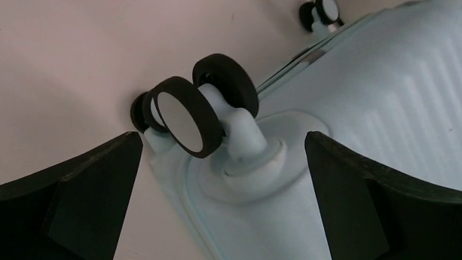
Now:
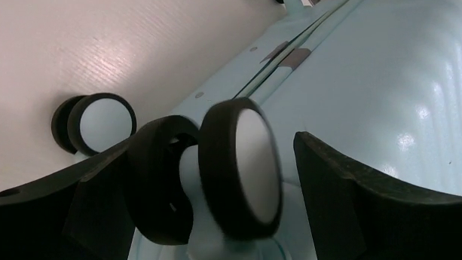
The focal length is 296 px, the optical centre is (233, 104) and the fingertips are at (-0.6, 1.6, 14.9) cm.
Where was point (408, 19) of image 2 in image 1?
[405, 21]
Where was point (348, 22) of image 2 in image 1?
[358, 30]
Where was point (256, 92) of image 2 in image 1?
[280, 79]
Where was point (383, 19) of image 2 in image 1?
[386, 24]
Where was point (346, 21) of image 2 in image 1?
[357, 30]
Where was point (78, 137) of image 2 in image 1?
[151, 117]
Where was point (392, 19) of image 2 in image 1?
[393, 23]
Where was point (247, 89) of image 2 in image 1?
[274, 79]
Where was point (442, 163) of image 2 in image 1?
[439, 126]
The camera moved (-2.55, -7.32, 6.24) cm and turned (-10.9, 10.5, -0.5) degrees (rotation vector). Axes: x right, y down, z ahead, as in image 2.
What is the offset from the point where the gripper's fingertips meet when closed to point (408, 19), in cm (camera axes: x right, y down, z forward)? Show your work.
In image 1: (405, 21)
Lens distortion: small
Without the rotation = (405, 21) rotated by (10.9, -10.5, 0.5) degrees = (349, -32)
Shift in x = 349 - 408 = -59 px
Pixels from centre = 349 - 233 = 116 px
Depth = (focal length × move right - pixels from centre × move ahead) / shift = (296 × (-2.55) - 116 × 6.24) / (-59) = (-754.8 - 723.84) / (-59) = -1478.64 / (-59) = 25.1 cm
Right of the camera ≈ 15.0 cm
Down from the camera ≈ -7.3 cm
Offset = (right, down, depth) - fingertips = (15.0, -7.3, 25.1) - (-0.6, 1.6, 14.9) = (15.6, -8.9, 10.2) cm
Between the fingers? no
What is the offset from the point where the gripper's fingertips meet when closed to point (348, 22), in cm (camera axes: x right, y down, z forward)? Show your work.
In image 1: (358, 30)
Lens distortion: small
Without the rotation = (358, 30) rotated by (10.9, -10.5, 0.5) degrees = (305, -26)
Shift in y = -26 - 22 = -48 px
Pixels from centre = -26 - 104 = -130 px
Depth = (focal length × move down - pixels from centre × move ahead) / shift = (296 × (-7.32) - (-130) × 6.24) / (-48) = (-2166.72 - (-811.2)) / (-48) = -1355.52 / (-48) = 28.2 cm
Right of the camera = (x - centre x) × depth / focal length = (348 - 233) × 28.2 / 296 = 11.0 cm
Down from the camera = (y - centre y) × depth / focal length = (22 - 104) × 28.2 / 296 = -7.8 cm
Offset = (right, down, depth) - fingertips = (11.0, -7.8, 28.2) - (-0.6, 1.6, 14.9) = (11.6, -9.4, 13.3) cm
Between the fingers? no
